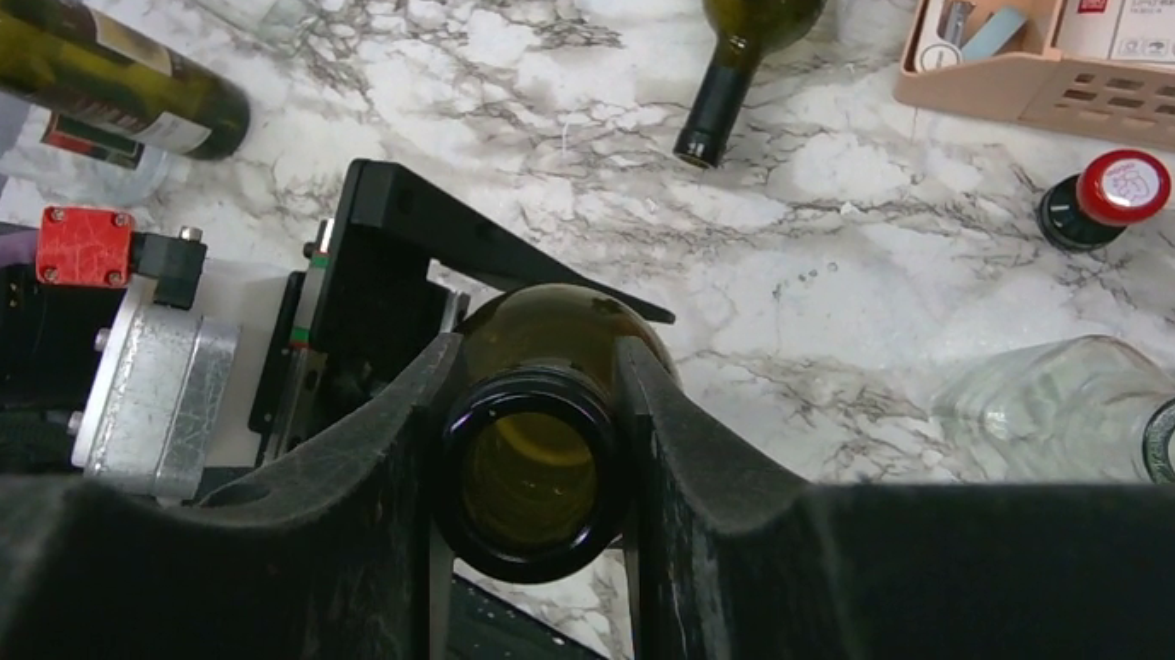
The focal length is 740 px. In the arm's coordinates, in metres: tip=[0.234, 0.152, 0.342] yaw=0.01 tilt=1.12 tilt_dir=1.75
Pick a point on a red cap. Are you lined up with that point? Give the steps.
Red cap: pixel (1122, 190)
Where the gripper would land if lowered straight down: (743, 395)
Gap right in the picture ≈ 0.189 m
Gap up in the picture ≈ 0.087 m
Picture right, in the arm's axes = (cos(yaw), sin(yaw)) = (cos(0.01), sin(0.01)) = (1.000, 0.010)
Picture up, in the arm's axes = (-sin(yaw), cos(yaw)) = (-0.010, 1.000)
Move = gap right × picture right + gap up × picture up = 0.189 × (1.000, 0.010) + 0.087 × (-0.010, 1.000) = (0.188, 0.089) m
Goal = tip + move = (0.234, 0.152) + (0.188, 0.089) = (0.422, 0.241) m
Length of the move = √(0.188² + 0.089²) = 0.208 m
Lined up (within 0.02 m)? 0.208 ≥ 0.02, so no
